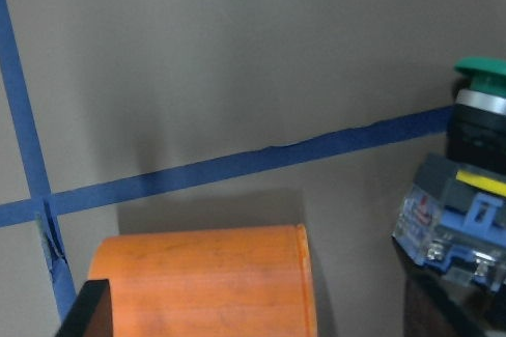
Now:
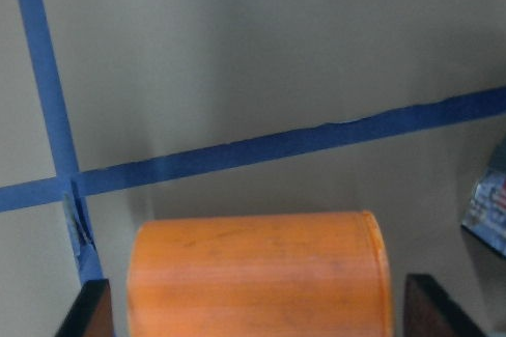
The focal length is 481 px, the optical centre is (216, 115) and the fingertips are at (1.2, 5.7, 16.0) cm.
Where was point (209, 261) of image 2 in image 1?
[157, 271]
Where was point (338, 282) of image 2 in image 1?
[268, 287]
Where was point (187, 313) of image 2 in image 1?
[137, 317]
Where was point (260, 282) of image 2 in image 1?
[200, 289]
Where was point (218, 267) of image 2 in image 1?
[165, 275]
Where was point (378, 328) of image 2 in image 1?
[303, 327]
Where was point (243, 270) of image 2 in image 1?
[186, 278]
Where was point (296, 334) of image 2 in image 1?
[232, 334]
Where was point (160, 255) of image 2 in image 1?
[115, 266]
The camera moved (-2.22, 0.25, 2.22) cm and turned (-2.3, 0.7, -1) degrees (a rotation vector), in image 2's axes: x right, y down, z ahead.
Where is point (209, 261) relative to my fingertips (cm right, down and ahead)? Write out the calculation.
In image 1: (157, 271)
Lens distortion: small
Corrected for the turn = (157, 271) rotated by (2.3, -0.7, 1) degrees = (149, 249)
Shift in x = 149 - 209 = -60 px
Pixels from centre = 149 - 216 = -67 px
Depth = (focal length * move right - pixels from centre * move ahead) / shift = (481 * (-2.22) - (-67) * 2.22) / (-60) = (-1067.82 - (-148.74)) / (-60) = -919.08 / (-60) = 15.3 cm
Right of the camera = (x - centre x) * depth / focal length = (209 - 216) * 15.3 / 481 = -0.2 cm
Down from the camera = (y - centre y) * depth / focal length = (261 - 115) * 15.3 / 481 = 4.6 cm
From the fingertips = (right, down, depth) - fingertips = (-0.2, 4.6, 15.3) - (1.2, 5.7, 16.0) = (-1.4, -1.1, -0.7) cm
Would closing now pinch that exact spot? maybe
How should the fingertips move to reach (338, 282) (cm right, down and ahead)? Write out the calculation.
In image 1: (268, 287)
Lens distortion: small
Corrected for the turn = (268, 287) rotated by (2.3, -0.7, 1) degrees = (259, 266)
Shift in x = 259 - 338 = -79 px
Pixels from centre = 259 - 216 = 43 px
Depth = (focal length * move right - pixels from centre * move ahead) / shift = (481 * (-2.22) - 43 * 2.22) / (-79) = (-1067.82 - 95.46) / (-79) = -1163.28 / (-79) = 14.7 cm
Right of the camera = (x - centre x) * depth / focal length = (338 - 216) * 14.7 / 481 = 3.7 cm
Down from the camera = (y - centre y) * depth / focal length = (282 - 115) * 14.7 / 481 = 5.1 cm
From the fingertips = (right, down, depth) - fingertips = (3.7, 5.1, 14.7) - (1.2, 5.7, 16.0) = (2.5, -0.6, -1.3) cm
Would closing now pinch that exact spot? maybe
